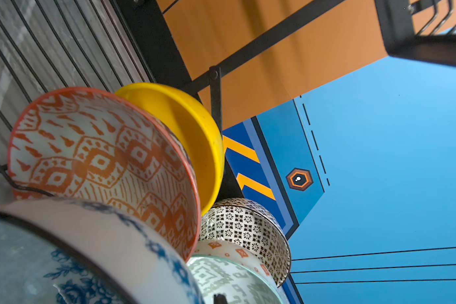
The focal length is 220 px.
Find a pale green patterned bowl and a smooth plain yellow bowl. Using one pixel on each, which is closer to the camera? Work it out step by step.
Pale green patterned bowl: at (242, 295), depth ≈ 22.8 cm
Smooth plain yellow bowl: at (191, 132), depth ≈ 15.5 cm
Compare the depths: 15.5 < 22.8
Closer to the camera: smooth plain yellow bowl
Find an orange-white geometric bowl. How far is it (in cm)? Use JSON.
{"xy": [105, 166], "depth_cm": 15.8}
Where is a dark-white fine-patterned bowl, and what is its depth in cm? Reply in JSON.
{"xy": [246, 228], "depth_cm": 23.1}
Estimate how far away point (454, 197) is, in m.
0.335
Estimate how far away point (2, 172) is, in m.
0.134
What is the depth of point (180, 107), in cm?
14.9
